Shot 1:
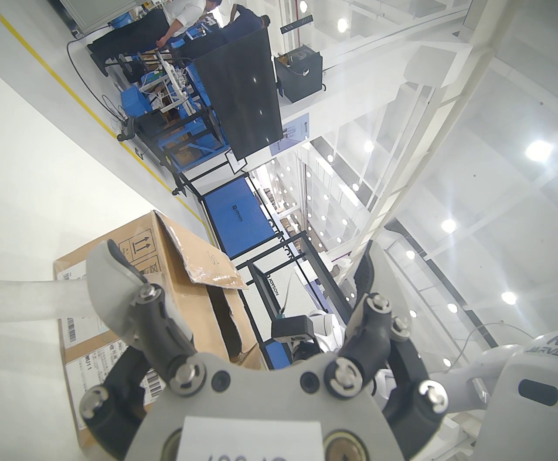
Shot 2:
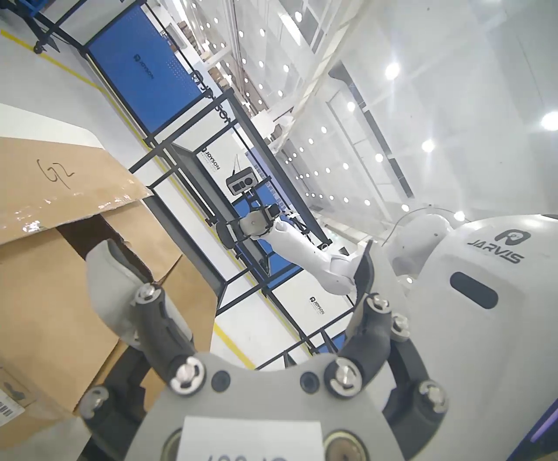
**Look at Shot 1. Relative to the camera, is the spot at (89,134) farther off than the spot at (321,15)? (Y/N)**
N

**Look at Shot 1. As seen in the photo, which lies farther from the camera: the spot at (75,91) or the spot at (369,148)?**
the spot at (369,148)

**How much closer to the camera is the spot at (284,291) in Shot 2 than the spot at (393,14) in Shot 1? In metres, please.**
2.06 m

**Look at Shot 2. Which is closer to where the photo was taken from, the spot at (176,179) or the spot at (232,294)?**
the spot at (232,294)

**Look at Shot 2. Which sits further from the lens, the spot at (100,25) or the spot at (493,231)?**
the spot at (100,25)

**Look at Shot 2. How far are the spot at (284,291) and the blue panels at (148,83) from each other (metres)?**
3.67 m

